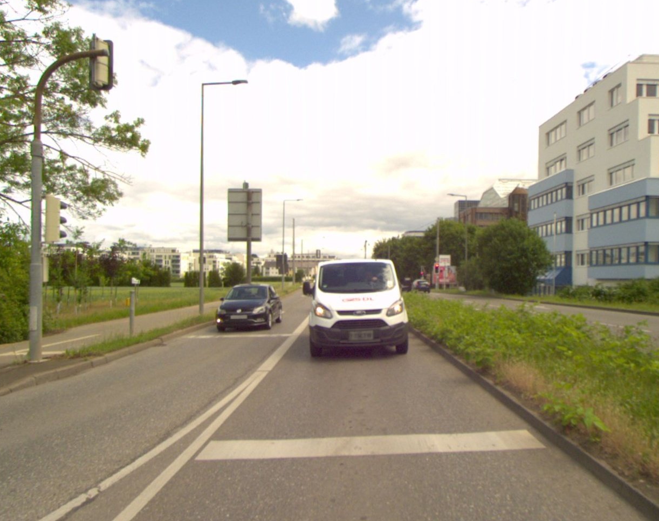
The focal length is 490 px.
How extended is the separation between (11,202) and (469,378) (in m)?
18.2

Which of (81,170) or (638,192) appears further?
(638,192)

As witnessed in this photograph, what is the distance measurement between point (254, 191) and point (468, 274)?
2323cm

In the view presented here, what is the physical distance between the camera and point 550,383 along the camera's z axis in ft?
19.3

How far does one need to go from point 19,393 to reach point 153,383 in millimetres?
1851

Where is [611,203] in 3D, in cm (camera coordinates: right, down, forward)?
(2547, -502, 4282)

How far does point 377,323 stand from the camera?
954 centimetres

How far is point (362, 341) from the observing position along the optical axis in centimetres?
949

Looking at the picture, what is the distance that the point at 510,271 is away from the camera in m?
35.8

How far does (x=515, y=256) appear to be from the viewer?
34.6 metres

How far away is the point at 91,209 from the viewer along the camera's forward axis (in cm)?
2010

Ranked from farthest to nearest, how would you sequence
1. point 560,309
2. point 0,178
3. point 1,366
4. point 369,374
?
point 560,309 → point 0,178 → point 1,366 → point 369,374

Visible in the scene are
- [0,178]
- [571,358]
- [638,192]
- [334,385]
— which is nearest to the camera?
[571,358]

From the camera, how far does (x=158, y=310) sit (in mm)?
32719

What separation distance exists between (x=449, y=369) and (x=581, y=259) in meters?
48.1

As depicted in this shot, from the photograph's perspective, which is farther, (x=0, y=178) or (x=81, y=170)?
(x=81, y=170)

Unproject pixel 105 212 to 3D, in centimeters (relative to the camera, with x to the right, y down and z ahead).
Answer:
(-908, -188, 2088)

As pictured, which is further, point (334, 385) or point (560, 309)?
point (560, 309)

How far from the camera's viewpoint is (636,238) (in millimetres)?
38955

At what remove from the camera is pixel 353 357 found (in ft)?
33.2

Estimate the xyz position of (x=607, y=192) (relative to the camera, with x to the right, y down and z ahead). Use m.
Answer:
(25.46, -6.12, 43.46)

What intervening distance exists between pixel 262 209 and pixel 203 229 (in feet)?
38.8

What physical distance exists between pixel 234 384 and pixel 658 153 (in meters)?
42.7
